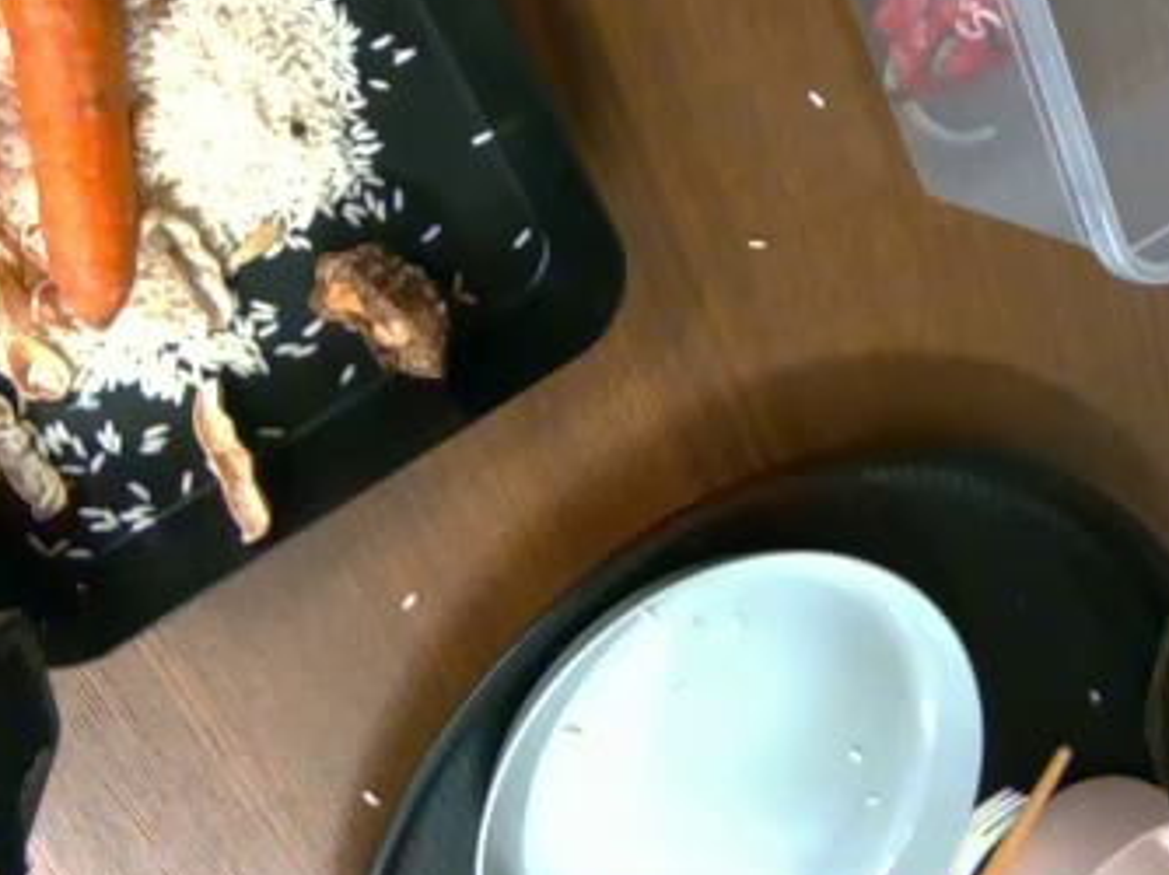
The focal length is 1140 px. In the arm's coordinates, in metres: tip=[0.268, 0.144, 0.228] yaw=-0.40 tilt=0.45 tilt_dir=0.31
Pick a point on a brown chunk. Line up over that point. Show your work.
Brown chunk: at (379, 299)
Where the gripper would land: (314, 256)
Gap right in the image ≈ 0.015 m
Gap up in the image ≈ -0.010 m
Image right, in the arm's axes = (cos(yaw), sin(yaw)) = (cos(-0.40), sin(-0.40)) = (0.921, -0.389)
Image up, in the arm's axes = (-sin(yaw), cos(yaw)) = (0.389, 0.921)
Move = gap right * image right + gap up * image up = 0.015 * (0.921, -0.389) + (-0.010) * (0.389, 0.921) = (0.010, -0.015) m
Goal = tip + move = (0.268, 0.144) + (0.010, -0.015) = (0.278, 0.129) m
Distance to move = sqrt(0.010^2 + (-0.015)^2) = 0.018 m
Lined up to begin with (within 0.02 m)? 0.018 < 0.02, so yes
